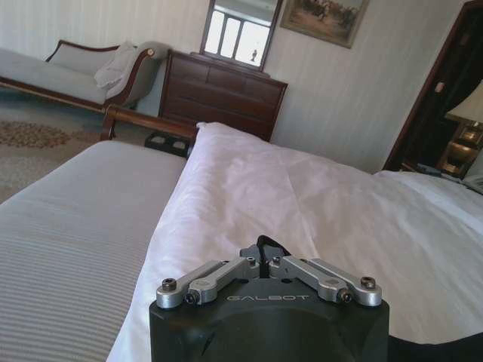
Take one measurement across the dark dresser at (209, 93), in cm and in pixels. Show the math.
Actual span: about 112.0 cm
Edges: (165, 82), (278, 110)
Span in the image = sqrt((278 - 165)^2 + (110 - 82)^2) = 116 px
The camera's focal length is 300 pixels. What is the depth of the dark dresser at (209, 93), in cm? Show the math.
Distance = focal length * actual span / span in the image = 300 * 112.0 / 116 = 289.7 cm
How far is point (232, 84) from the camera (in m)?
2.824
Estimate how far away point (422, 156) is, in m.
3.374
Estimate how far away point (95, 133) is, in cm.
265.1
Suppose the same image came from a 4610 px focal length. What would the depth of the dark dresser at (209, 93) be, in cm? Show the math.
Distance = focal length * actual span / span in the image = 4610 * 112.0 / 116 = 4451.0 cm
